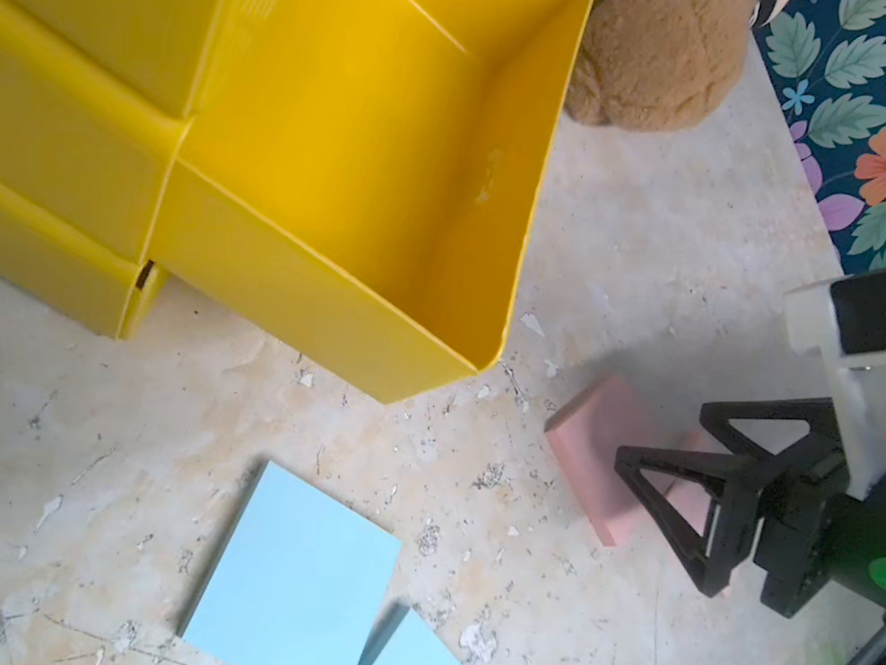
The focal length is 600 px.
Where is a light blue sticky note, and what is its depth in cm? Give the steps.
Pixel: (296, 589)
Edge pixels: (223, 549), (373, 624)
Apparent size = √((373 - 223)² + (624 - 549)²) = 168 px
True size ≈ 7.6 cm
Depth = focal length × true size / apparent size = 600 × 7.6 / 168 = 27.1 cm
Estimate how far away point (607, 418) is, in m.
0.393
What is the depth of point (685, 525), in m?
0.288
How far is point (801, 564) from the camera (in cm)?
26.5
